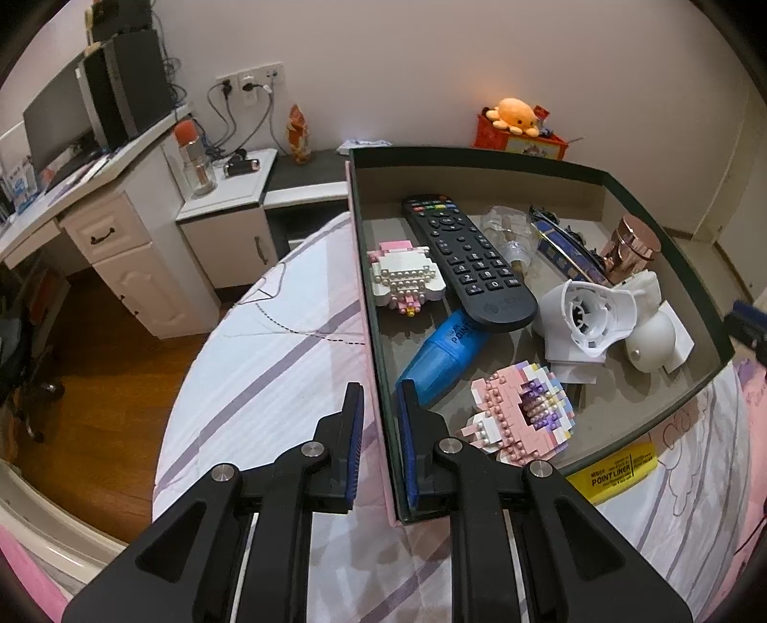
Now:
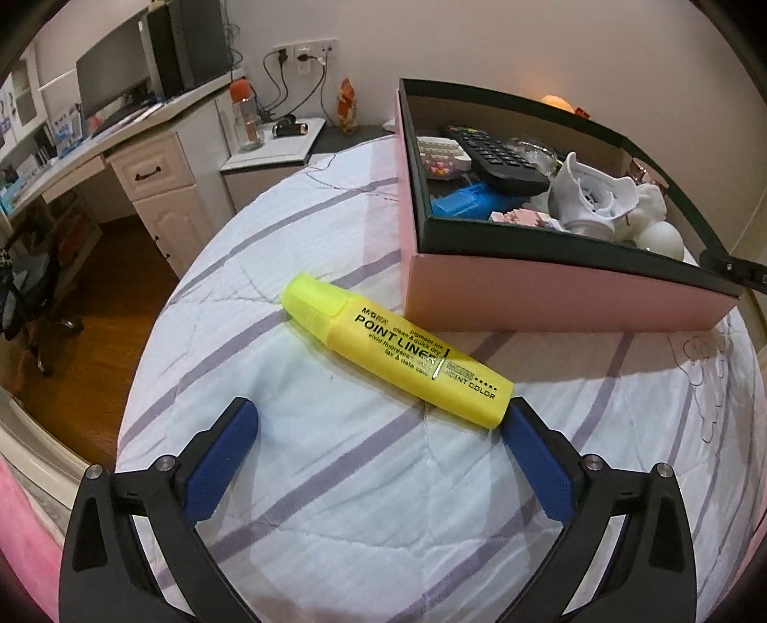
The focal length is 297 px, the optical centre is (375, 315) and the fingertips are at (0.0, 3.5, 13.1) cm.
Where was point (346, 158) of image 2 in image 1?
[298, 271]
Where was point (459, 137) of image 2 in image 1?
[427, 229]
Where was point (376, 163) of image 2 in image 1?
[333, 279]
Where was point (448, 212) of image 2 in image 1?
[423, 383]
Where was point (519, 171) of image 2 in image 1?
[502, 299]
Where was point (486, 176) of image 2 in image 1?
[464, 315]
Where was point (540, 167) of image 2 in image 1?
[522, 269]
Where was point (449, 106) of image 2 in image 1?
[409, 174]
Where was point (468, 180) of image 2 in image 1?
[442, 306]
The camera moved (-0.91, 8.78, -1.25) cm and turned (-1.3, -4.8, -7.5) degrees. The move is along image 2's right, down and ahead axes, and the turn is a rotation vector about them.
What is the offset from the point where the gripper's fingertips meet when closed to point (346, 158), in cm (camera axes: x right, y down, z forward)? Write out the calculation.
Match in image 1: (298, 271)
Lens distortion: too large to triangulate
Estimated depth ≈ 21.7 cm
Right of the camera ≈ -2.4 cm
Down from the camera ≈ -12.7 cm
Offset = (right, down, depth) − fingertips = (-2.4, -12.7, 21.7) − (0.0, 3.5, 13.1) = (-2.4, -16.2, 8.6) cm
Between the fingers? no
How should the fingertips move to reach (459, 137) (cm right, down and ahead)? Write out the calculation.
Match in image 1: (427, 229)
Lens distortion: too large to triangulate
Estimated depth ≈ 20.2 cm
Right of the camera ≈ 6.8 cm
Down from the camera ≈ -14.4 cm
Offset = (right, down, depth) − fingertips = (6.8, -14.4, 20.2) − (0.0, 3.5, 13.1) = (6.8, -17.9, 7.1) cm
Between the fingers? no
